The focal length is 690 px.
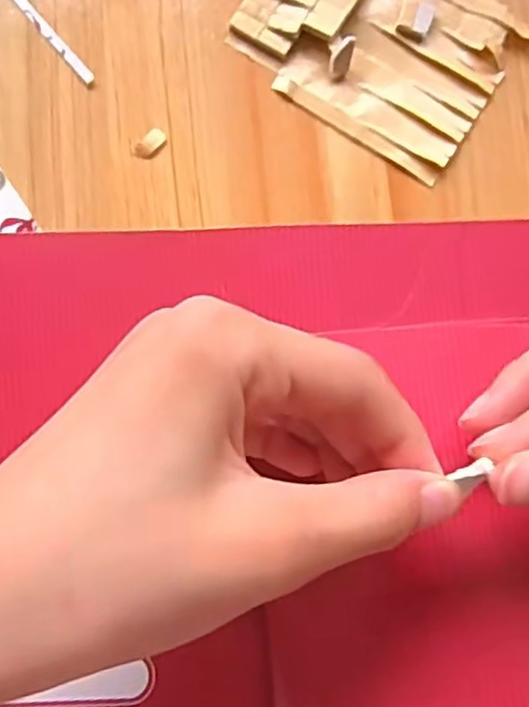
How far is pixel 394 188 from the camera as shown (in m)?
0.21

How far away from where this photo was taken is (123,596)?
0.11m

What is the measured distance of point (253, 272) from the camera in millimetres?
210

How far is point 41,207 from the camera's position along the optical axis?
0.686ft

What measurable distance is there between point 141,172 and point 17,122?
42 millimetres

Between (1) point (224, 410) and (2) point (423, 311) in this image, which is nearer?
(1) point (224, 410)

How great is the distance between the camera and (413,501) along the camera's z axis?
0.492ft

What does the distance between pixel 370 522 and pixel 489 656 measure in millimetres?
78

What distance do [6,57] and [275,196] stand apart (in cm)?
9.6

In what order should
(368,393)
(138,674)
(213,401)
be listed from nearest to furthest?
(213,401)
(368,393)
(138,674)

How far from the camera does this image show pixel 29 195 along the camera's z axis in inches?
8.24

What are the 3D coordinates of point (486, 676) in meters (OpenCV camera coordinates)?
(0.060, 0.087, 0.186)

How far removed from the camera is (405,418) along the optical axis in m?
0.16

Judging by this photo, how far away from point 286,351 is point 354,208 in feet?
0.29

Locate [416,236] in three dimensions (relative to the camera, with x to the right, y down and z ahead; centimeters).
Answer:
(4.7, -3.6, 21.4)

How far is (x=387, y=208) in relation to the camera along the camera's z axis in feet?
0.70

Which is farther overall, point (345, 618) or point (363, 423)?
point (345, 618)

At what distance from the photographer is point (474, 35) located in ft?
0.72

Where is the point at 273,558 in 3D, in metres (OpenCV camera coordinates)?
(0.002, 0.038, 0.125)

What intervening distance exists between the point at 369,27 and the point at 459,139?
0.05 metres

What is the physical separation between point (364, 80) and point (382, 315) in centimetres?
7.5

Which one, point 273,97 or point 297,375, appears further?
point 273,97

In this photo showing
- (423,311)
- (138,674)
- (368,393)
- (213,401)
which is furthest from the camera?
(423,311)
